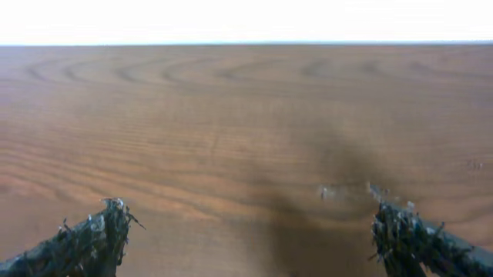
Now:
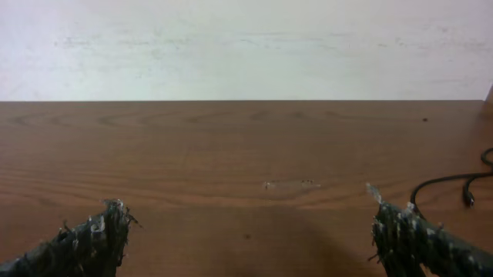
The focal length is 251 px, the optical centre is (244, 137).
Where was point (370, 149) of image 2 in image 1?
[477, 137]
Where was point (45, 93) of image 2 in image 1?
[55, 32]
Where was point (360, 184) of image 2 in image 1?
[461, 201]
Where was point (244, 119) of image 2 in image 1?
[293, 75]
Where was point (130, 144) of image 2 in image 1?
[151, 111]
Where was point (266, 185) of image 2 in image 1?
[323, 191]
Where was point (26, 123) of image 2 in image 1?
[39, 75]
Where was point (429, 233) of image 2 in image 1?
on the gripper
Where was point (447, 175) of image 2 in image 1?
out of view
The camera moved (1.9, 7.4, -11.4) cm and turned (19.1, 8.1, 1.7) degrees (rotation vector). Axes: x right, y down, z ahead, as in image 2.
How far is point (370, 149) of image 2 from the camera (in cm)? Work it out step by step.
Same point in image 1: (477, 137)
Lens distortion: small
Corrected for the turn = (477, 137) rotated by (-19.1, -8.1, -1.7) degrees = (429, 213)
Shift in y = 213 - 149 = 64 px
Pixels from centre = 213 - 137 = 76 px
Depth = (focal length * move down - pixels from centre * move ahead) / shift = (251 * 7.4 - 76 * (-11.4)) / 64 = (1857.4 - (-866.4)) / 64 = 2723.8 / 64 = 42.6 cm
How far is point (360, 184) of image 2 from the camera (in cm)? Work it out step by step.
Same point in image 1: (461, 201)
Lens distortion: small
Corrected for the turn = (461, 201) rotated by (-19.1, -8.1, -1.7) degrees = (433, 282)
Shift in y = 282 - 184 = 98 px
Pixels from centre = 282 - 137 = 145 px
Depth = (focal length * move down - pixels from centre * move ahead) / shift = (251 * 7.4 - 145 * (-11.4)) / 98 = (1857.4 - (-1653)) / 98 = 3510.4 / 98 = 35.8 cm
